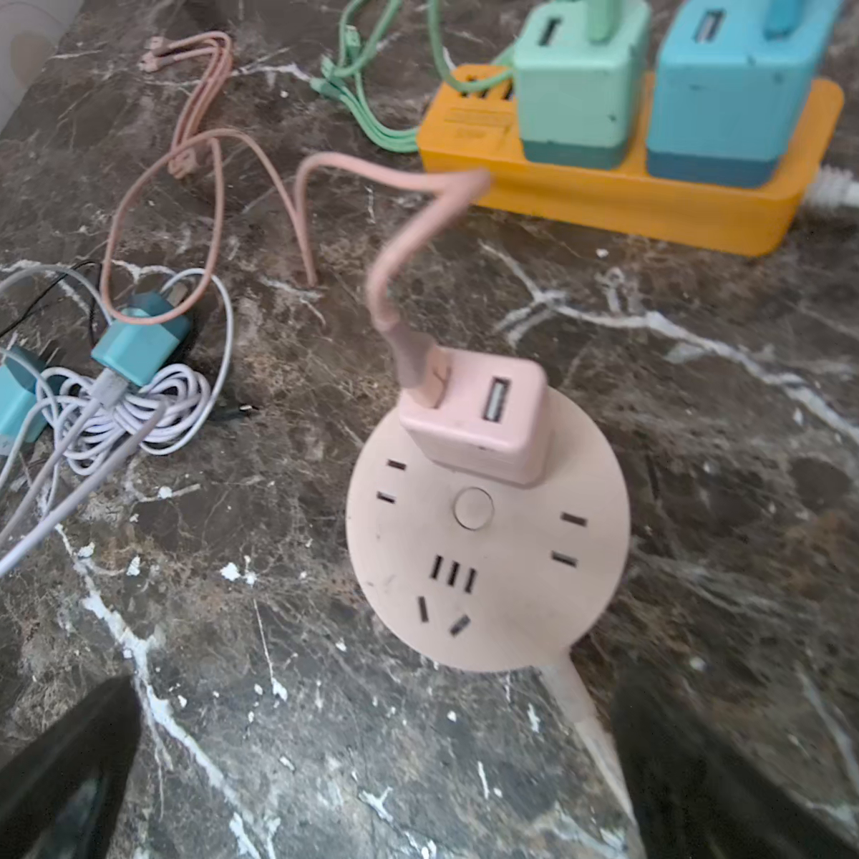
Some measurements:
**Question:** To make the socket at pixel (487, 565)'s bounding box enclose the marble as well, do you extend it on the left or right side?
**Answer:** right

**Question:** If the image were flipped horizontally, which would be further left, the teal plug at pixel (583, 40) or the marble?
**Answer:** the marble

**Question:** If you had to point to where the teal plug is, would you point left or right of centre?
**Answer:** right

